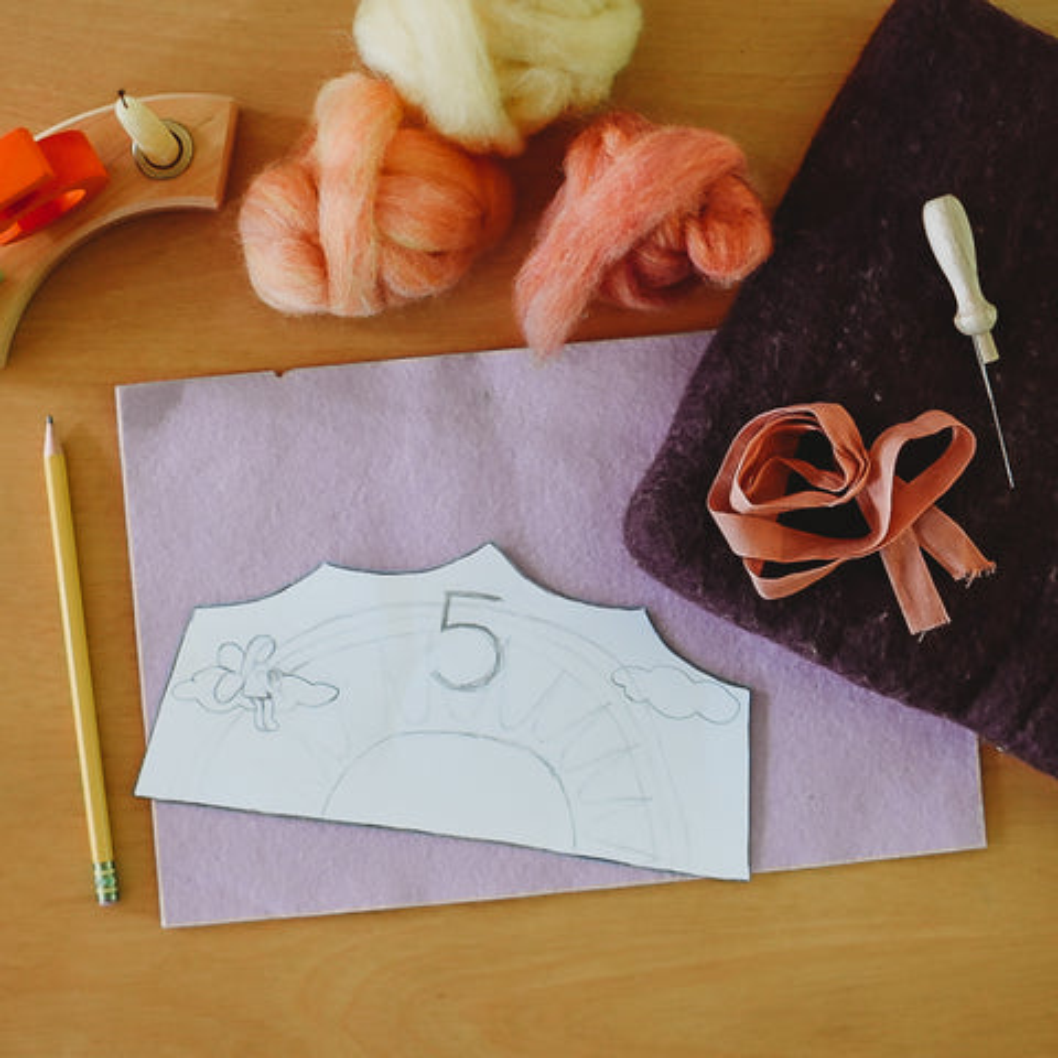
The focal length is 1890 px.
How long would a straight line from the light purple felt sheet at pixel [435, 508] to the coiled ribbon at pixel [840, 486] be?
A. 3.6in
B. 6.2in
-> B. 6.2in
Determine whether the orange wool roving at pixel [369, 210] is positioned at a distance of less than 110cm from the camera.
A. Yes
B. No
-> A. Yes
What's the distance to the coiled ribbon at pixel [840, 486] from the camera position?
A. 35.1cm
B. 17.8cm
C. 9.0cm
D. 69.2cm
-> D. 69.2cm
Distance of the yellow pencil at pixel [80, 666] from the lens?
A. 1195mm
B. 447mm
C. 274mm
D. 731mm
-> D. 731mm
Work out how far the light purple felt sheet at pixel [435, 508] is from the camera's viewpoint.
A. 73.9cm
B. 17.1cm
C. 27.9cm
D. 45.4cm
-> A. 73.9cm
